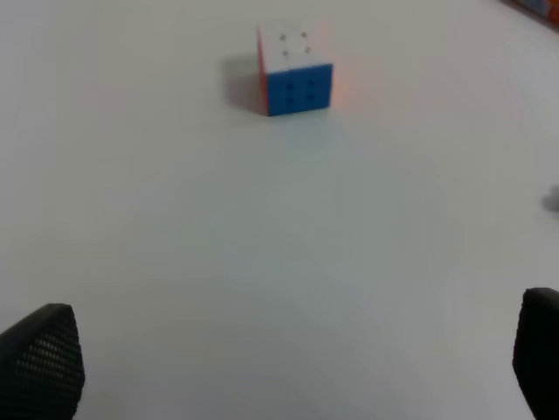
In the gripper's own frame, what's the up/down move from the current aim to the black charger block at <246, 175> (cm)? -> Not in this picture.
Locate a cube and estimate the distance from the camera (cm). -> <293, 69>, 41.6 centimeters
